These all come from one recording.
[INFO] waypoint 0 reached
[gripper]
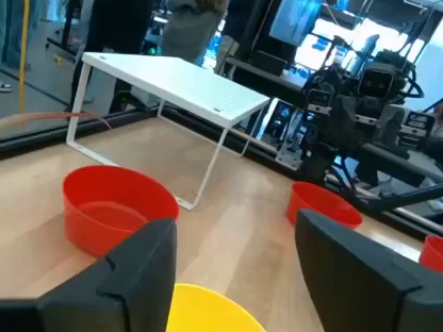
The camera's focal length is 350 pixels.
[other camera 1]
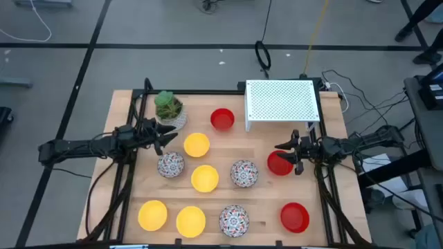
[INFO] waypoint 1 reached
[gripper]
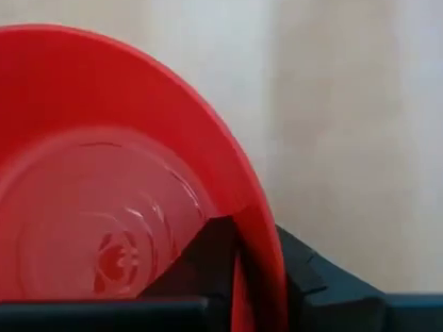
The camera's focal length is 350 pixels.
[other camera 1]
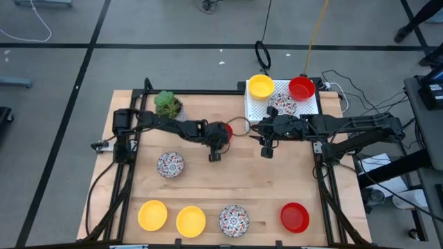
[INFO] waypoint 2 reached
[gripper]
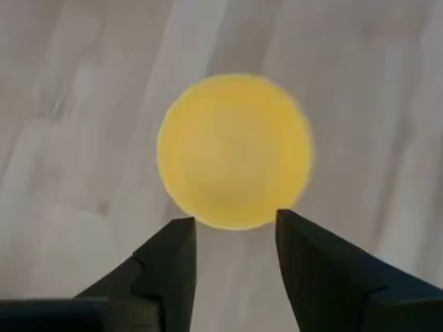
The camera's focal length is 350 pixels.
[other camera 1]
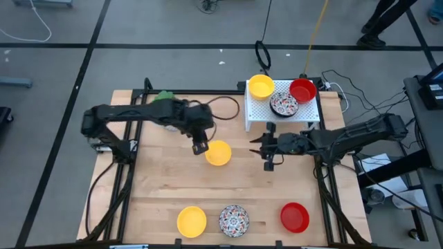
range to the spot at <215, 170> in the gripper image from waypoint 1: 97 mm
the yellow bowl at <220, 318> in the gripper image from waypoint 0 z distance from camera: 266 mm
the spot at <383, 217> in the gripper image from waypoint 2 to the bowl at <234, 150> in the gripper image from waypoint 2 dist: 149 mm
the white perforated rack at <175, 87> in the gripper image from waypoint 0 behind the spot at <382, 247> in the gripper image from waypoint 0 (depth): 381 mm
